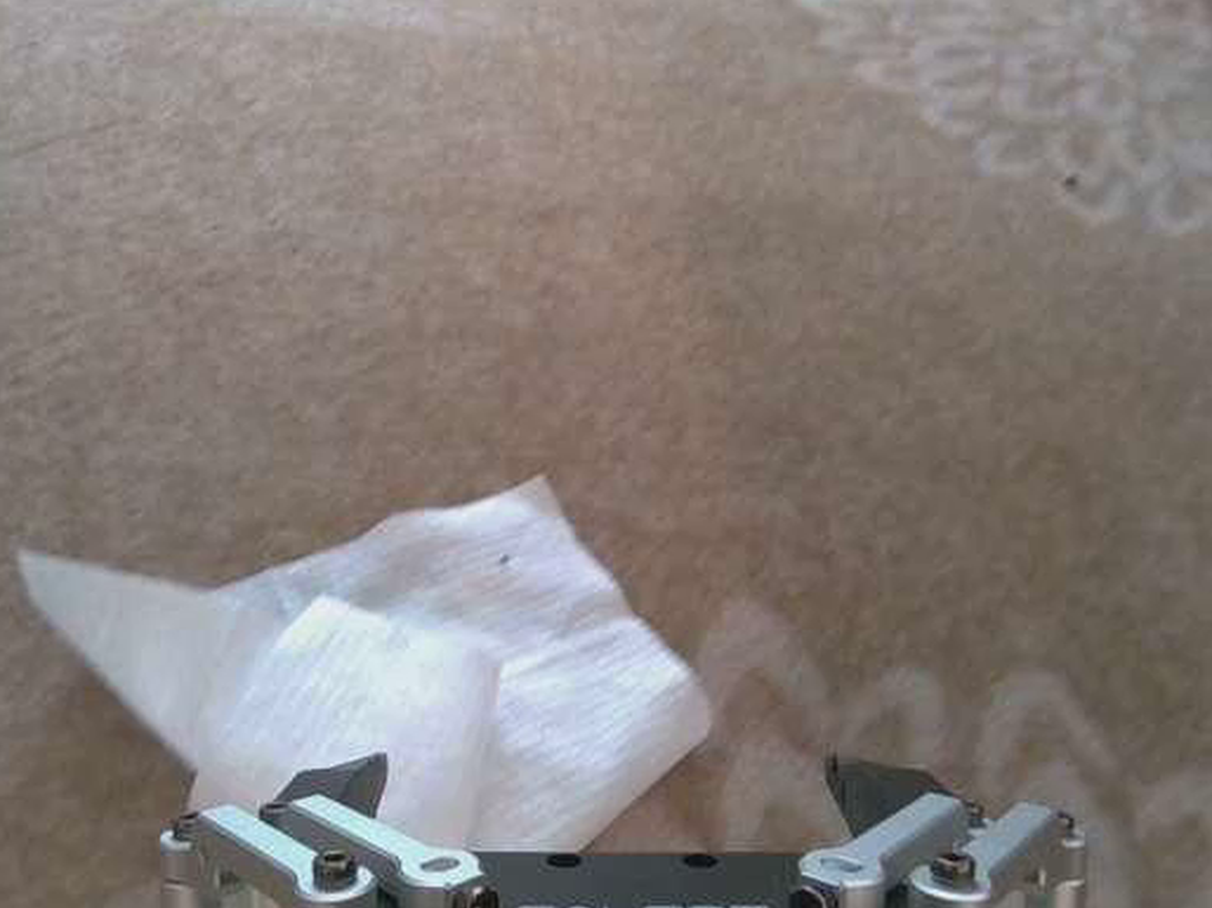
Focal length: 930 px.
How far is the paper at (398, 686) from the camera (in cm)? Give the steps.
Real span ≈ 14.9 cm
Endpoints: (146, 722), (667, 648)
Span in the image = √((667 - 146)² + (722 - 648)²) = 526 px
Depth = focal length × real span / span in the image = 930 × 14.9 / 526 = 26.3 cm
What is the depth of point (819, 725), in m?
0.286
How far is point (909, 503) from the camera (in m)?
0.346
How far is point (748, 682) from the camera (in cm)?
29.1
